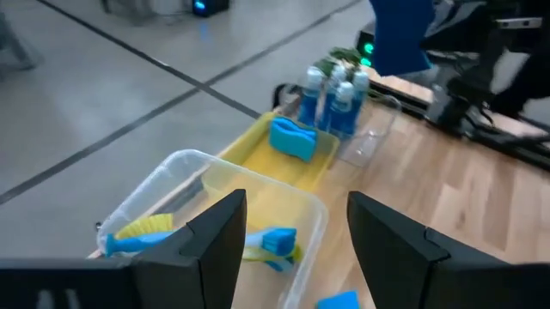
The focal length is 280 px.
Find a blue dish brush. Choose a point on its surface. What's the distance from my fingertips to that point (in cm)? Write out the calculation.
Where the fingertips would meet: pixel (302, 205), depth: about 11.0 cm
Blue dish brush: pixel (273, 239), depth: about 40.0 cm
Ahead = object depth - fingertip depth = 40.0 - 11.0 = 29.0 cm
Right of the fingertips: about -1.5 cm
Down from the fingertips: about 10.1 cm
Straight-line distance = sqrt(ahead^2 + right^2 + down^2) = sqrt(29.0^2 + (-1.5)^2 + 10.1^2) = 30.7 cm
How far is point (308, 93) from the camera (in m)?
0.62
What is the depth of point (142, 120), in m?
1.99
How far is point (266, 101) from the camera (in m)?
2.23
